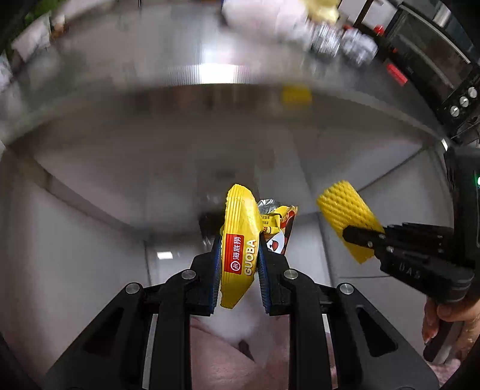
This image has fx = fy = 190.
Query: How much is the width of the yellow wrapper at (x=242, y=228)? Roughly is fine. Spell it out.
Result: two centimetres
